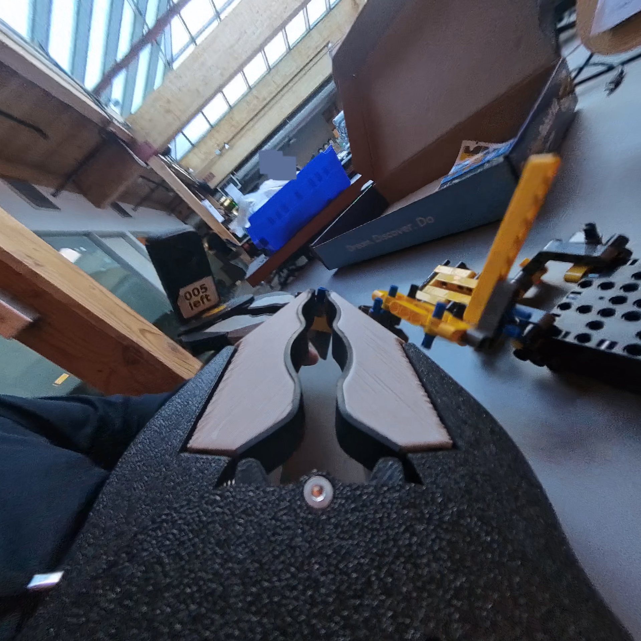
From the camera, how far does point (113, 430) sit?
35.9cm

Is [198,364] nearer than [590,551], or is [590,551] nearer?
[590,551]

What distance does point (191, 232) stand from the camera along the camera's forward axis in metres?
0.241

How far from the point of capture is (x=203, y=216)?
4838 millimetres

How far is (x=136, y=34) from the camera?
3886 millimetres

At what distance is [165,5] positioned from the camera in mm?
3917

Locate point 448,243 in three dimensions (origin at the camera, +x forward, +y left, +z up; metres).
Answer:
(0.305, -0.146, 0.088)

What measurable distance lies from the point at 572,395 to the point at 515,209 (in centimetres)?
9.4

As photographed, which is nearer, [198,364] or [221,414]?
[221,414]

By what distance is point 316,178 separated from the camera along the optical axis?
26.18 inches

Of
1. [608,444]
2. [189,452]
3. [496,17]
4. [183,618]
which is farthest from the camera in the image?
[496,17]

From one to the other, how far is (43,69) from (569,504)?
466.6 cm

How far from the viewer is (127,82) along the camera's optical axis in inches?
163.88

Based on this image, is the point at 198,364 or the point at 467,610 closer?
the point at 467,610

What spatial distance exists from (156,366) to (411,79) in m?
0.904

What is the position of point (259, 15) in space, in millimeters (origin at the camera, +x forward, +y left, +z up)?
(4145, 944, 4706)

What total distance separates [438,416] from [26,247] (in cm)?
104.0

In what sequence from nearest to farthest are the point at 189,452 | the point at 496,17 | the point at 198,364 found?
the point at 189,452 < the point at 496,17 < the point at 198,364

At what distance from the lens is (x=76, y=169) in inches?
161.12

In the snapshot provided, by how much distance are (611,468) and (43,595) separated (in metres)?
0.343

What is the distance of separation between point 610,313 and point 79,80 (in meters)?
5.962

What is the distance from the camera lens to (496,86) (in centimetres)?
36.7

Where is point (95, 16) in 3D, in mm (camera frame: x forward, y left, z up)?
(3519, 2942, 3973)

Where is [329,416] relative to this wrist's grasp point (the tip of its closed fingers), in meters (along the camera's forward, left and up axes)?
(0.079, -0.008, -0.097)

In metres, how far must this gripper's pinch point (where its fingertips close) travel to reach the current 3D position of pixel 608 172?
0.264

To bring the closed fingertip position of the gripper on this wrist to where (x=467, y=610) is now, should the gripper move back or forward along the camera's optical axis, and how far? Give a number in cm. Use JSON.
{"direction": "back", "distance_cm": 11.4}

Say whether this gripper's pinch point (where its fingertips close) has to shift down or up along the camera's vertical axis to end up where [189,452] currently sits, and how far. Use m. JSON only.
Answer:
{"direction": "down", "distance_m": 0.045}
